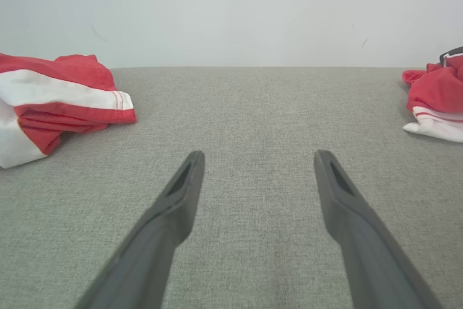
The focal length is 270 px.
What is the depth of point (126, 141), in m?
0.27
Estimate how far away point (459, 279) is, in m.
0.17
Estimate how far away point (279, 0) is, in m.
0.55
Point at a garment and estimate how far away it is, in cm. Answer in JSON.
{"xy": [29, 98], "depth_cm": 22.7}
